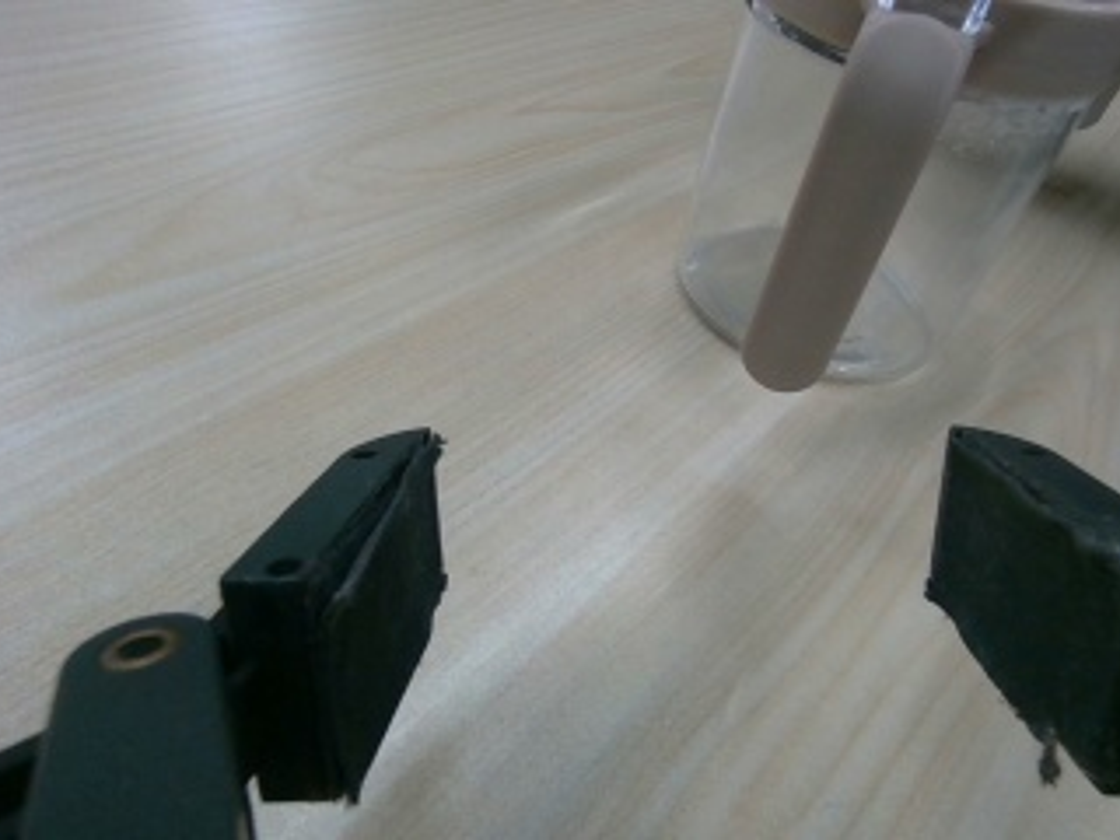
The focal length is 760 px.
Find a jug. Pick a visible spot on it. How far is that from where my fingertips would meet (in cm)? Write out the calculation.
Where the fingertips would meet: pixel (695, 470), depth ≈ 11.4 cm
Jug: pixel (880, 155), depth ≈ 11.9 cm
Ahead = object depth − fingertip depth = 11.9 − 11.4 = 0.5 cm
Right of the fingertips ≈ 3.0 cm
Down from the fingertips ≈ -4.9 cm
Total distance = √(ahead² + right² + down²) = √(0.5² + 3.0² + (-4.9)²) = 5.8 cm
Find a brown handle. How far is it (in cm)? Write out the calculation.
Pixel: (911, 54)
Opposite edges: (802, 182), (892, 221)
Size in the image = √((892 − 802)² + (221 − 182)²) = 98 px
Real size ≈ 1.6 cm
Distance = focal length × real size ÷ size in the image = 760 × 1.6 ÷ 98 = 12.4 cm
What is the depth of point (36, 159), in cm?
19.7
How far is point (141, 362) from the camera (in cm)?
15.6
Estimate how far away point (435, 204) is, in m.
0.22
